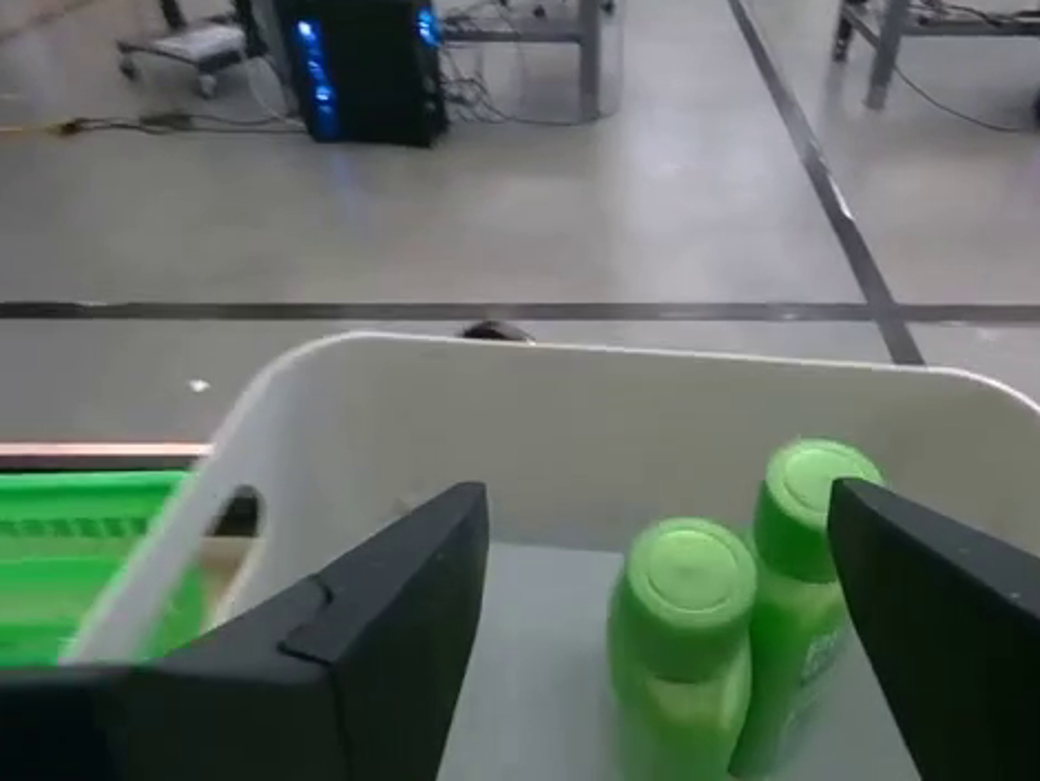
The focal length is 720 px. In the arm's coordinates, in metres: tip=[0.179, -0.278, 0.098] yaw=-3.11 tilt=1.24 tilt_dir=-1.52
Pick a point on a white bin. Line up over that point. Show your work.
White bin: pixel (611, 439)
Going straight down, the gripper lands at: (671, 568)
Error right in the picture ≈ -0.012 m
Error up in the picture ≈ 0.076 m
Picture right, in the arm's axes = (cos(yaw), sin(yaw)) = (cos(-3.11), sin(-3.11)) = (-1.000, -0.032)
Picture up, in the arm's axes = (-sin(yaw), cos(yaw)) = (0.032, -1.000)
Move = error right × picture right + error up × picture up = -0.012 × (-1.000, -0.032) + 0.076 × (0.032, -1.000) = (0.014, -0.076) m
Target = tip + move = (0.179, -0.278) + (0.014, -0.076) = (0.193, -0.354) m
Distance to move = √(0.014² + (-0.076)²) = 0.077 m
Lined up before the move (within 0.02 m)? 0.077 ≥ 0.02, so no
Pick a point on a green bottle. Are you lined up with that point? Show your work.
Green bottle: pixel (684, 594)
Going straight down, the gripper lands at: (671, 568)
Error right in the picture ≈ 0.002 m
Error up in the picture ≈ -0.005 m
Picture right, in the arm's axes = (cos(yaw), sin(yaw)) = (cos(-3.11), sin(-3.11)) = (-1.000, -0.032)
Picture up, in the arm's axes = (-sin(yaw), cos(yaw)) = (0.032, -1.000)
Move = error right × picture right + error up × picture up = 0.002 × (-1.000, -0.032) + (-0.005) × (0.032, -1.000) = (-0.002, 0.005) m
Target = tip + move = (0.179, -0.278) + (-0.002, 0.005) = (0.177, -0.273) m
Distance to move = √((-0.002)² + 0.005²) = 0.005 m
Lined up (within 0.02 m)? 0.005 < 0.02, so yes
